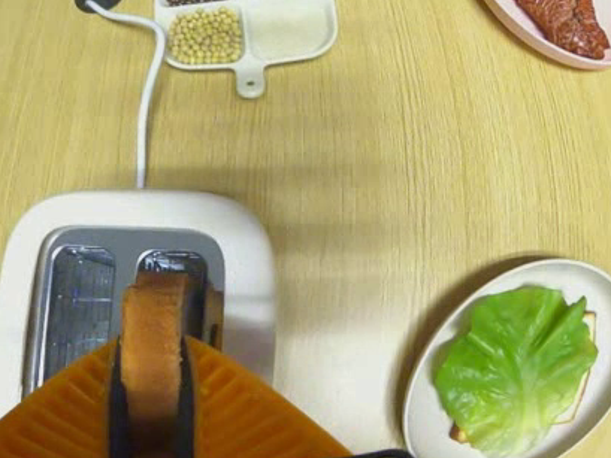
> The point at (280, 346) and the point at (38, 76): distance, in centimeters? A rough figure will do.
37 cm.
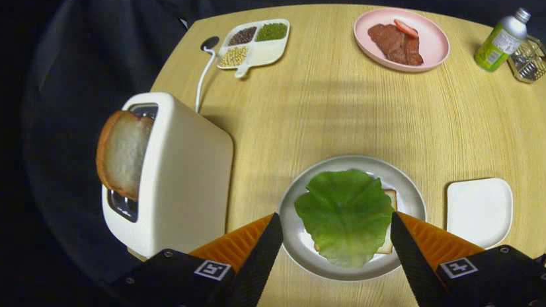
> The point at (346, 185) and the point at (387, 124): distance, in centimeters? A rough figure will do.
13 cm.
